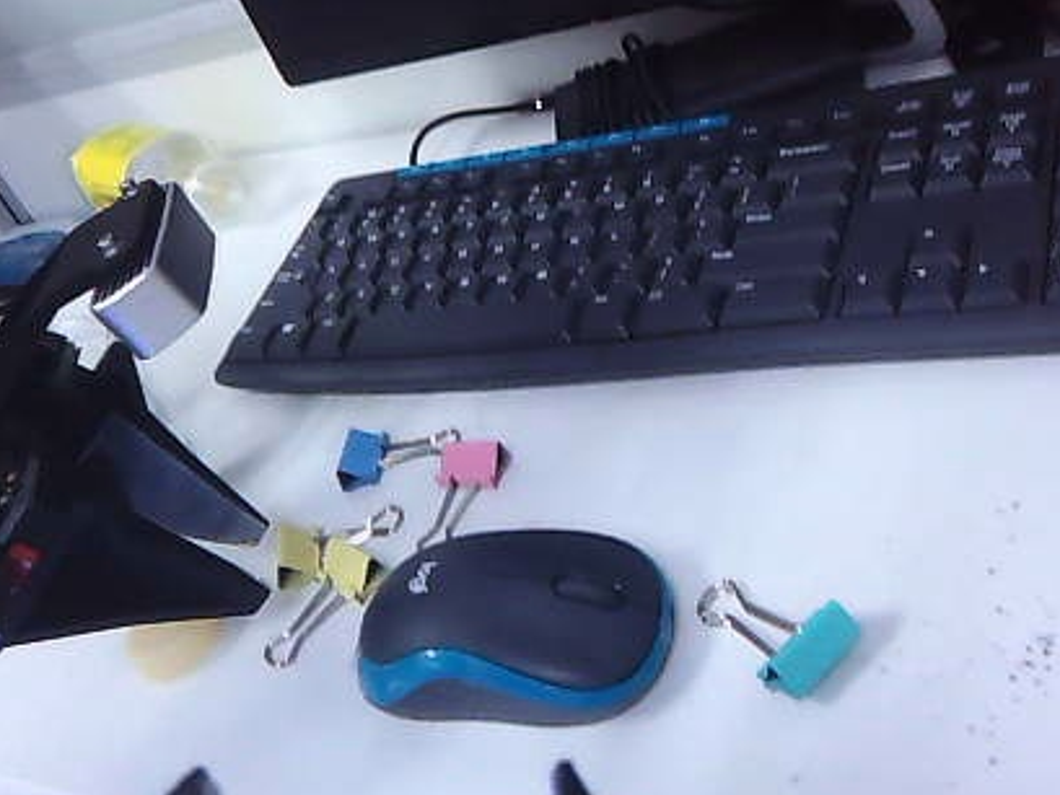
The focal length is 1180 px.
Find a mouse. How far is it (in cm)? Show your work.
Pixel: (514, 625)
Endpoints: (361, 626), (672, 626)
Size in pixels = 672 - 361 = 311 px
True size: about 9.3 cm
Distance from the camera = focal length * true size / size in pixels = 1180 * 9.3 / 311 = 35.3 cm
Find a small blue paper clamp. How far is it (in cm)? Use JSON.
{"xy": [817, 643], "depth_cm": 30.6}
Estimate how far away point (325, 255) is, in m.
0.579
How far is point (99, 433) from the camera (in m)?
0.371
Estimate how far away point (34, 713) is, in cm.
43.4
